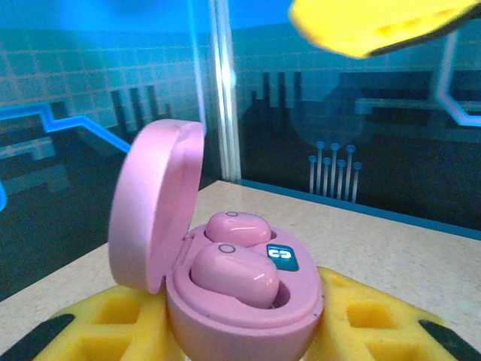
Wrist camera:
Q: Which horizontal direction in the frame leads the pink charging case at x=151, y=208 to the matching pink pebble-shaped earbud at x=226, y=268?
A: right
Q: Picture-wise, does getting the matching pink pebble-shaped earbud to the lid require moving it down or up?
A: up
Q: The pink charging case at x=151, y=208 is the goal: which vertical direction on screen gets the matching pink pebble-shaped earbud there?
A: up
Q: Compared with 0.029m, is the matching pink pebble-shaped earbud wider? Yes or no?
A: no
Q: which way should the lid move sideways to be horizontally centered in the image? one word please.
A: right
